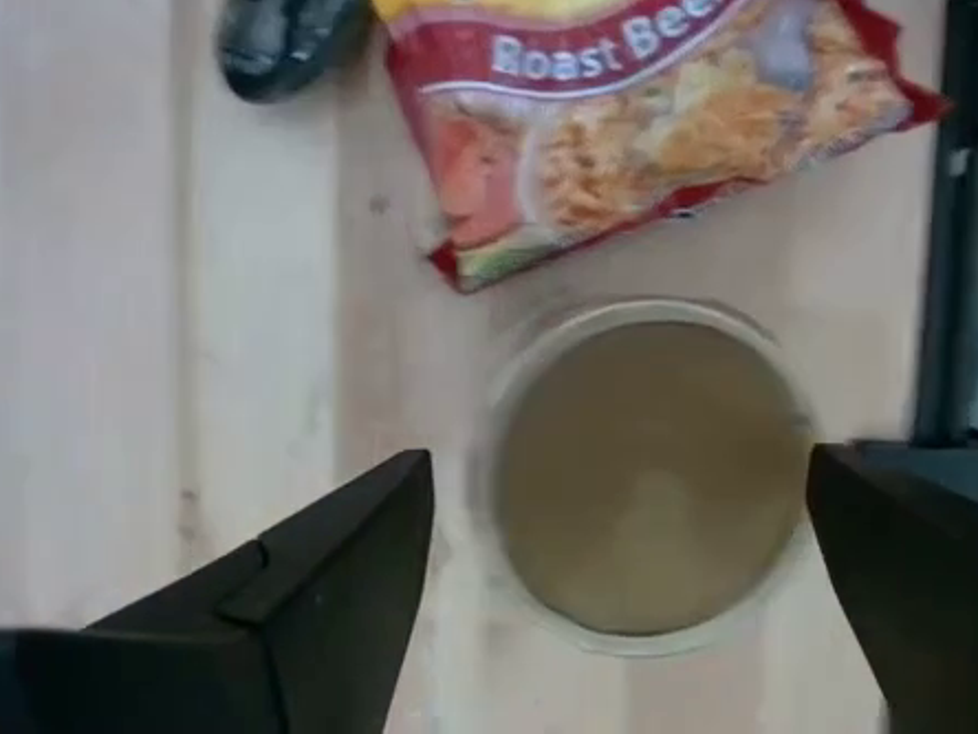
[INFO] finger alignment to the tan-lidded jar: 0.5 centimeters to the right, 0.0 centimeters up
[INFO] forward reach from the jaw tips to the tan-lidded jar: 0.8 centimeters
